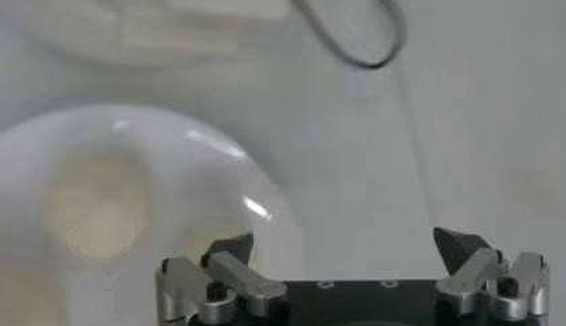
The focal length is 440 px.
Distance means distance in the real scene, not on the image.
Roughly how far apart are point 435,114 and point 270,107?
0.748 ft

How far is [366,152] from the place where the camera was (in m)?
0.54

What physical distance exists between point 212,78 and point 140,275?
201 millimetres

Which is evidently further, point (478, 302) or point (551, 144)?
point (551, 144)

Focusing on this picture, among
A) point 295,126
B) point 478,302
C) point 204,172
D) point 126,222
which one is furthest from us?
point 295,126

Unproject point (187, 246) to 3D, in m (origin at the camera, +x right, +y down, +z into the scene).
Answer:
(-0.083, 0.073, 0.404)

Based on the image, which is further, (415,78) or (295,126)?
(415,78)

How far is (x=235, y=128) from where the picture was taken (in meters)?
0.46

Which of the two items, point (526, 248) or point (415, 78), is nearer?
point (526, 248)

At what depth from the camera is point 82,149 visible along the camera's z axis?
368 mm

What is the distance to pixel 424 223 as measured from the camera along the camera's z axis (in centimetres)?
56.9

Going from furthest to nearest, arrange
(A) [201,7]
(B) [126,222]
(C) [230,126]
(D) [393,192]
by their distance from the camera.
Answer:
(D) [393,192] → (C) [230,126] → (B) [126,222] → (A) [201,7]

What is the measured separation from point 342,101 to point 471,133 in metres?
0.16

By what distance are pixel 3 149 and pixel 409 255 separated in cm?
43.3

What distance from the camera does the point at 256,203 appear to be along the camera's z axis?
1.437 ft

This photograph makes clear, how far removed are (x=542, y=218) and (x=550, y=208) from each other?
15 mm

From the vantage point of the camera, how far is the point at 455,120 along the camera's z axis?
0.54 meters

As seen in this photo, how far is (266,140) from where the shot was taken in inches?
18.70

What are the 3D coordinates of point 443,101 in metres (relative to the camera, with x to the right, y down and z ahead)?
(0.208, -0.080, 0.552)

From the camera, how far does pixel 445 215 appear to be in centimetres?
56.9

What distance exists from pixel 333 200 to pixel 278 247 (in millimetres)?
95

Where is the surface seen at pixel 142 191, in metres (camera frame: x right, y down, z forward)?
(-0.118, 0.023, 0.392)

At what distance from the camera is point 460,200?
0.55 meters
